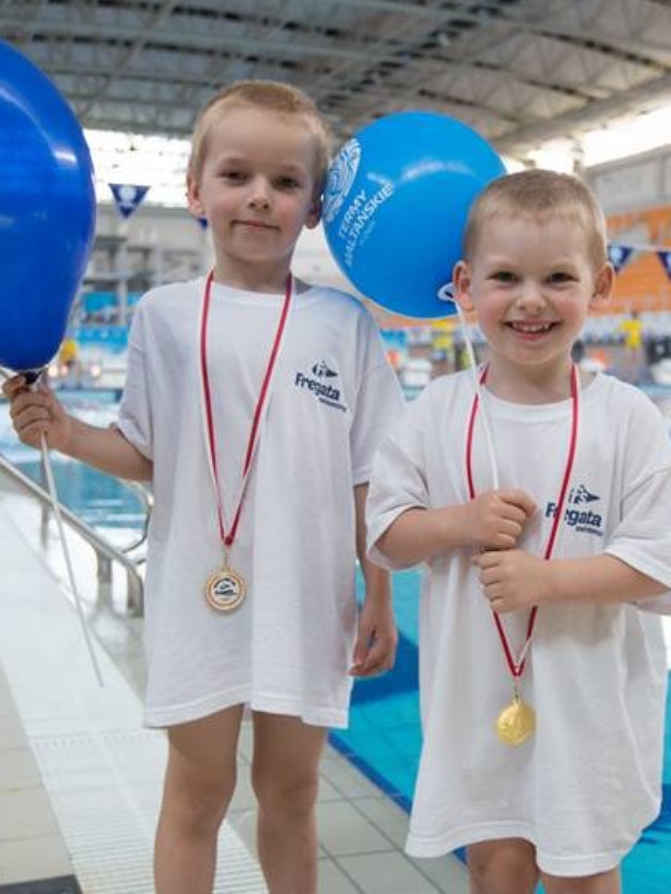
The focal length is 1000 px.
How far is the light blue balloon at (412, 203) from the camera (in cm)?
147.4
